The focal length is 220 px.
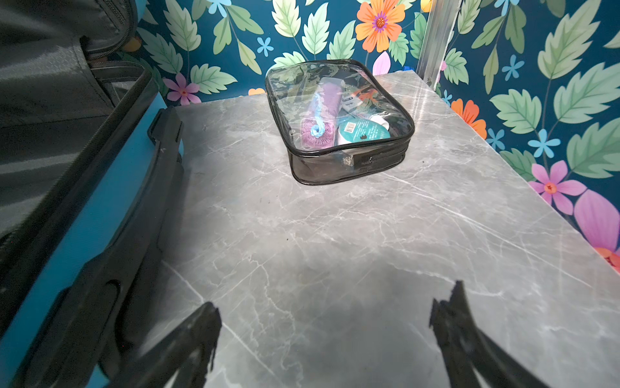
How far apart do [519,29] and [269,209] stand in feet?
1.16

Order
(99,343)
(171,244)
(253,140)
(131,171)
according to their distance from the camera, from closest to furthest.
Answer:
(99,343)
(131,171)
(171,244)
(253,140)

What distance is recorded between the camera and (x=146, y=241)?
14.6cm

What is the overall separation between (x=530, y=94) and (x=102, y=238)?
1.377 ft

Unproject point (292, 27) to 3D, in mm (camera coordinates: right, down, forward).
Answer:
(-54, -254, 368)

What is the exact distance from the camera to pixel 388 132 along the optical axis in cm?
22.9

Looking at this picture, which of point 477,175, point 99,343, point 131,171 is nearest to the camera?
point 99,343

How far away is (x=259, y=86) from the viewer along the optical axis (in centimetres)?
41.7

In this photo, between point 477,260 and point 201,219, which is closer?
point 477,260

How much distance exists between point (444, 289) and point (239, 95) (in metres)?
0.43

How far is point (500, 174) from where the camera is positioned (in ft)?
0.80

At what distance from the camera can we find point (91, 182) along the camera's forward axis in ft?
0.43

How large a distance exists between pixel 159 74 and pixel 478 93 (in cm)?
52.0

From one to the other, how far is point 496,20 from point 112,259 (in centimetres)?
45.1

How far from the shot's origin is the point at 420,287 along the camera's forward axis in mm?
172

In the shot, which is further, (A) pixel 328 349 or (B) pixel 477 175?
(B) pixel 477 175

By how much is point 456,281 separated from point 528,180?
19.5cm

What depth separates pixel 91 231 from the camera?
124 millimetres

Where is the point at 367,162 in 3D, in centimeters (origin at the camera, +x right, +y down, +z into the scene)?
(4.6, -2.5, 22.9)

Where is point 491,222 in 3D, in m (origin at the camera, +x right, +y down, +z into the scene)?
(0.158, 0.031, 0.206)

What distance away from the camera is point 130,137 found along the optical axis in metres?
0.17

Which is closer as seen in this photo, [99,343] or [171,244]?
[99,343]

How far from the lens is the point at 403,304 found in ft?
0.54
